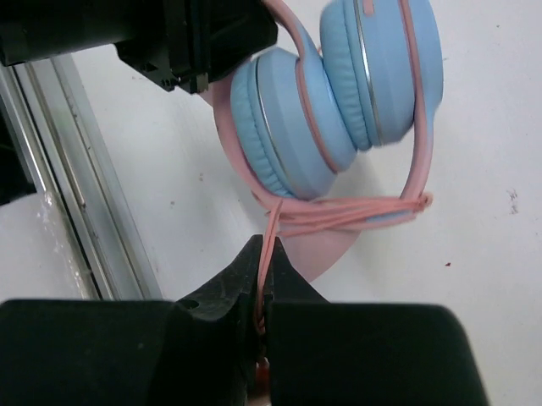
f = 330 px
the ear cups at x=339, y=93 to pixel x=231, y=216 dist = 8 inches.
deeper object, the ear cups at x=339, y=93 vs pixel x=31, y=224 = Pixel x=31, y=224.
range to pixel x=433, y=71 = 6 inches.
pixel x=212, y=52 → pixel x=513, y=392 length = 17 inches.
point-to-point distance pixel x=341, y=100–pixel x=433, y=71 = 2 inches.
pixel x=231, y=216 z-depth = 14 inches.
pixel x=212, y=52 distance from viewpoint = 7 inches.
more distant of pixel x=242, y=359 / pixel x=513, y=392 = Pixel x=513, y=392.
